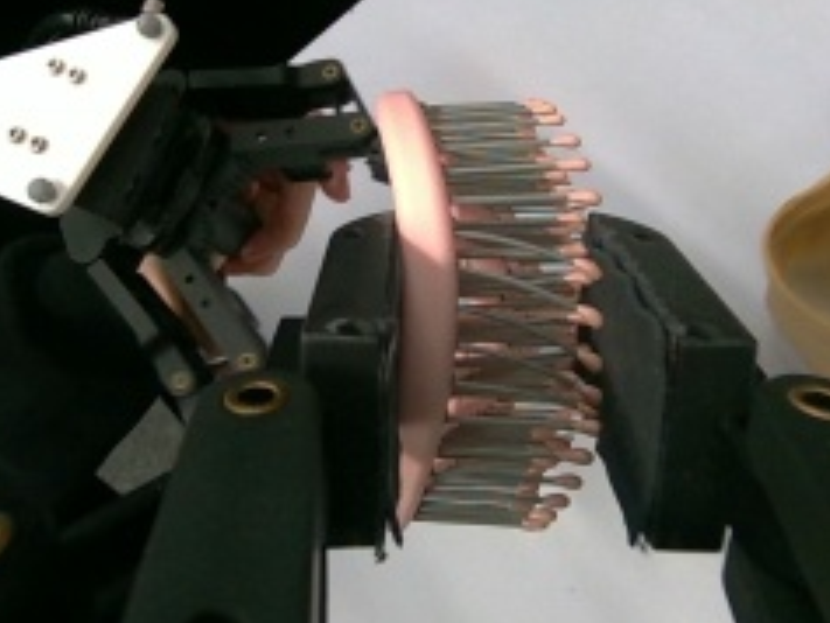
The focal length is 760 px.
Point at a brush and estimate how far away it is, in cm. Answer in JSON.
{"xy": [502, 404], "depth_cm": 10.1}
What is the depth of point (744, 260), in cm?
35.9
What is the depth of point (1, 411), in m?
0.34
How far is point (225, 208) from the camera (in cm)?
26.0
